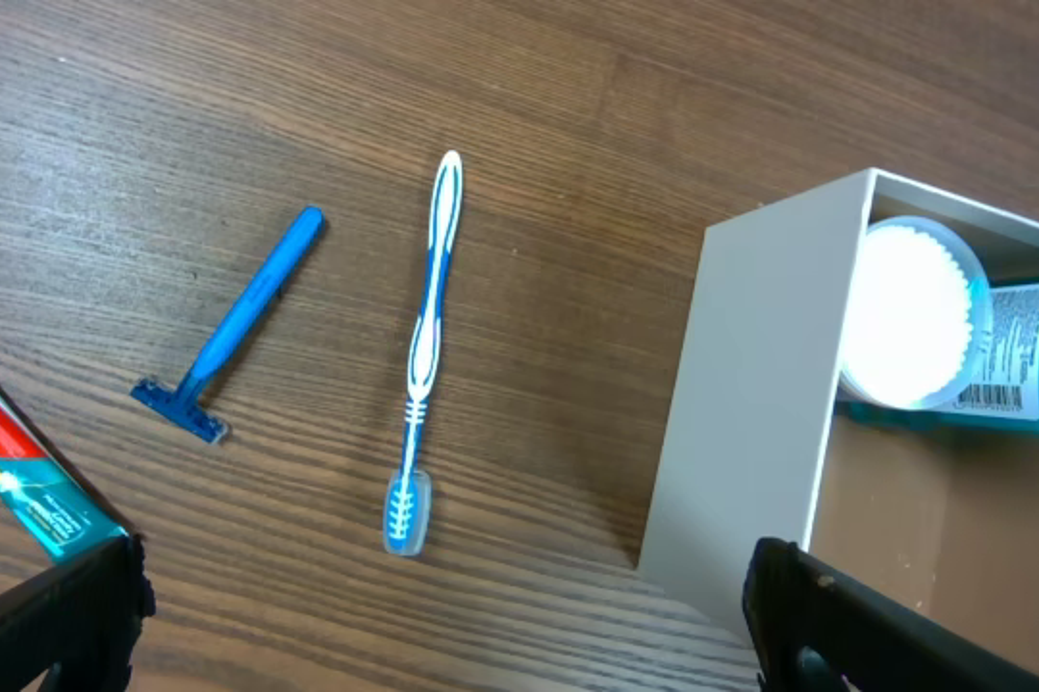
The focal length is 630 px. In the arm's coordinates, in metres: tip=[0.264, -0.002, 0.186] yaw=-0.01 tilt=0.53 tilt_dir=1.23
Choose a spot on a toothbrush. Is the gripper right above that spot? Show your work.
Toothbrush: pixel (406, 500)
Where the gripper would land: (366, 440)
Offset right in the image ≈ 0.016 m
Offset up in the image ≈ -0.024 m
Image right, in the arm's axes = (cos(yaw), sin(yaw)) = (cos(-0.01), sin(-0.01)) = (1.000, -0.010)
Image up, in the arm's axes = (-sin(yaw), cos(yaw)) = (0.010, 1.000)
Move = offset right × image right + offset up × image up = 0.016 × (1.000, -0.010) + (-0.024) × (0.010, 1.000) = (0.016, -0.024) m
New position = tip + move = (0.264, -0.002) + (0.016, -0.024) = (0.280, -0.026) m
Distance to move = √(0.016² + (-0.024)²) = 0.029 m
Lined up (within 0.02 m)? 0.029 ≥ 0.02, so no
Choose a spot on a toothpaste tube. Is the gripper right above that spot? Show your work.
Toothpaste tube: pixel (0, 448)
Where the gripper would land: (366, 440)
Offset right in the image ≈ -0.146 m
Offset up in the image ≈ 0.000 m
Image right, in the arm's axes = (cos(yaw), sin(yaw)) = (cos(-0.01), sin(-0.01)) = (1.000, -0.010)
Image up, in the arm's axes = (-sin(yaw), cos(yaw)) = (0.010, 1.000)
Move = offset right × image right + offset up × image up = -0.146 × (1.000, -0.010) + 0.000 × (0.010, 1.000) = (-0.146, 0.001) m
New position = tip + move = (0.264, -0.002) + (-0.146, 0.001) = (0.118, -0.001) m
Distance to move = √((-0.146)² + 0.001²) = 0.146 m
Lined up (within 0.02 m)? 0.146 ≥ 0.02, so no
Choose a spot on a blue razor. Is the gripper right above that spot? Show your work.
Blue razor: pixel (176, 404)
Where the gripper would land: (366, 440)
Offset right in the image ≈ -0.081 m
Offset up in the image ≈ 0.017 m
Image right, in the arm's axes = (cos(yaw), sin(yaw)) = (cos(-0.01), sin(-0.01)) = (1.000, -0.010)
Image up, in the arm's axes = (-sin(yaw), cos(yaw)) = (0.010, 1.000)
Move = offset right × image right + offset up × image up = -0.081 × (1.000, -0.010) + 0.017 × (0.010, 1.000) = (-0.081, 0.018) m
New position = tip + move = (0.264, -0.002) + (-0.081, 0.018) = (0.183, 0.016) m
Distance to move = √((-0.081)² + 0.018²) = 0.083 m
Lined up (within 0.02 m)? 0.083 ≥ 0.02, so no
